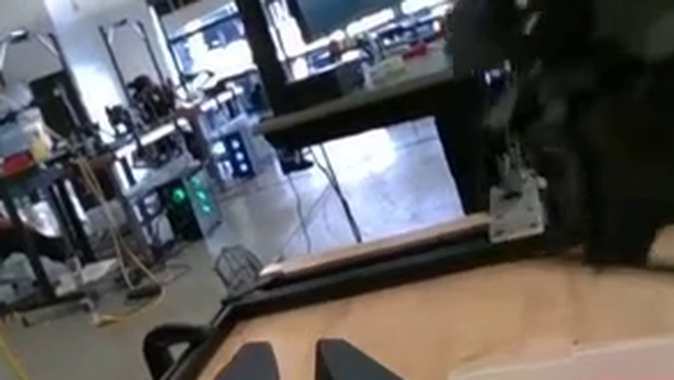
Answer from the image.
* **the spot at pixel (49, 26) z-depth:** 491.1 cm
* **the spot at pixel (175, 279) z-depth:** 429.3 cm
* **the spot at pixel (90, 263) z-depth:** 452.2 cm
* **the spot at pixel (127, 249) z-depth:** 456.7 cm
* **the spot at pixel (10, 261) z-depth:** 451.8 cm
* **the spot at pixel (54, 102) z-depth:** 464.6 cm
